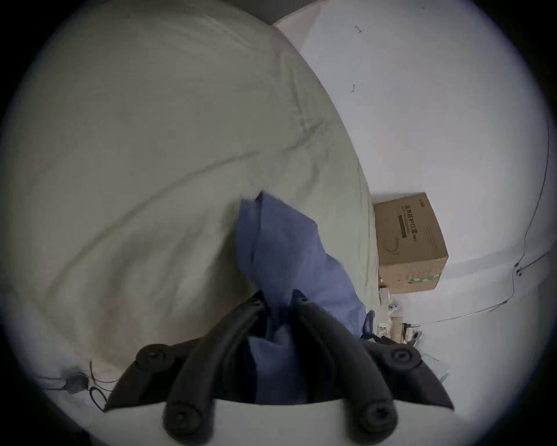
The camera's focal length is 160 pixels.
Question: Please report the distance between the lens and point <190, 236>. Reply in plain English.
Answer: The estimated depth of point <190, 236> from the camera is 94 mm.

Question: distance point <190, 236> and point <398, 325>
Reply in plain English.
Answer: From point <190, 236> to point <398, 325> it is 2247 mm.

Question: How far into the scene is point <322, 153>, counting from the camera? Reply in plain English.
Answer: The depth of point <322, 153> is 332 mm.

Question: What distance separates point <219, 141> from the camera? Reply in plain English.
Answer: The camera depth at point <219, 141> is 122 mm.

Question: camera distance: point <236, 132> less than point <388, 252>?
Answer: Yes

Question: Please determine how far apart point <388, 252> and point <236, 132> are. Reply in plain English.
Answer: The 3D distance between point <388, 252> and point <236, 132> comes to 1155 mm.

